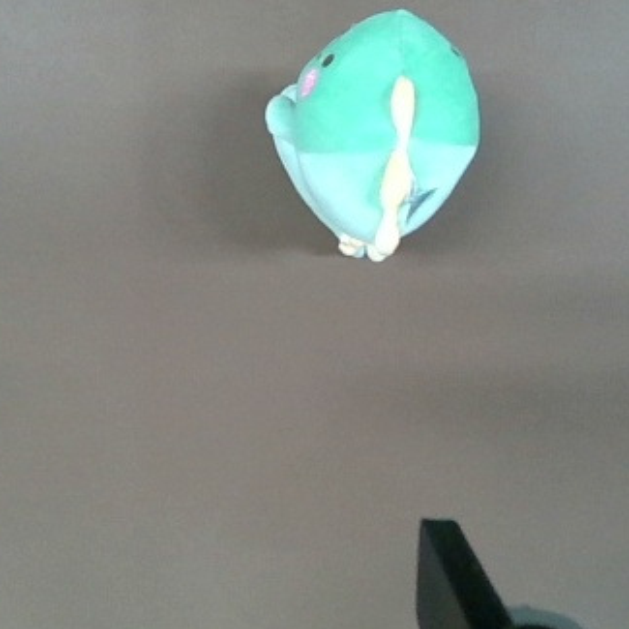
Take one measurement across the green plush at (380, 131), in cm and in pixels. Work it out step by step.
True size ≈ 10.8 cm
Opposite edges: (312, 60), (446, 199)
Size in the image = √((446 − 312)² + (199 − 60)²) = 193 px
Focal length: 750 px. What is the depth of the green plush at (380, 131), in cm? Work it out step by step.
Distance = focal length × true size / size in the image = 750 × 10.8 / 193 = 42.0 cm
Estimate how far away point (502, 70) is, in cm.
55.4
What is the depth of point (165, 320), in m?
0.597
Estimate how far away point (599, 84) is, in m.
0.554
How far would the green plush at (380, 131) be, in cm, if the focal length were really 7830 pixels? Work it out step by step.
Distance = focal length × true size / size in the image = 7830 × 10.8 / 193 = 438.2 cm
